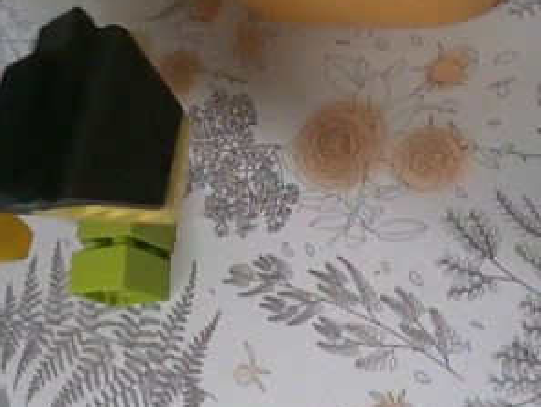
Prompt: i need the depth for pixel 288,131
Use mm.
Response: around 320 mm

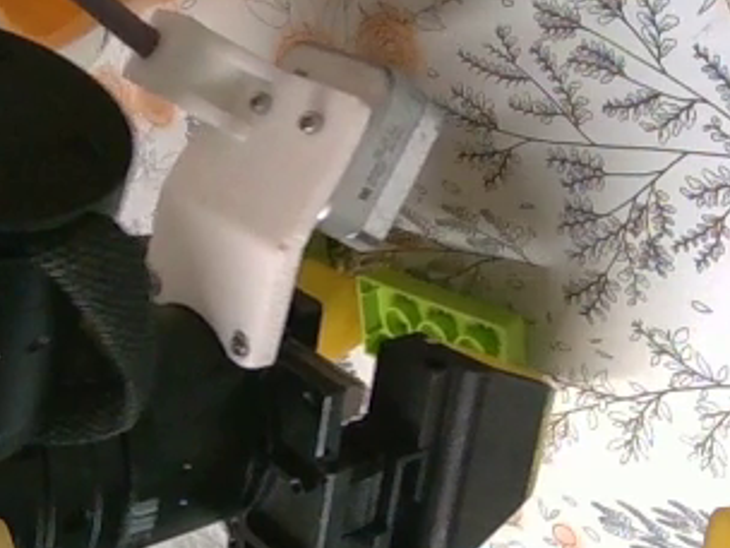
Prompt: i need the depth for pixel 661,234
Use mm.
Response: around 251 mm

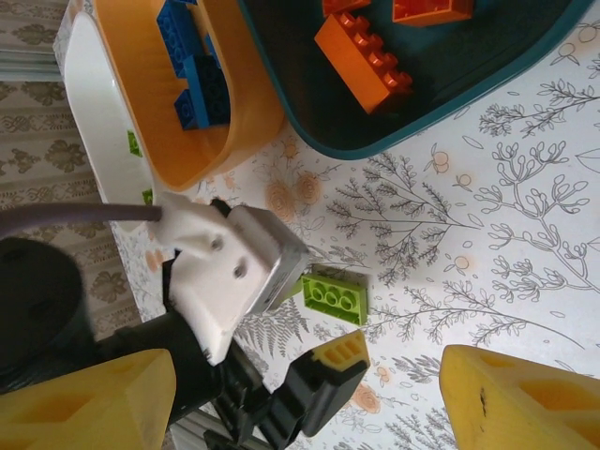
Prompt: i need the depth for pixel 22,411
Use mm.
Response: around 64 mm

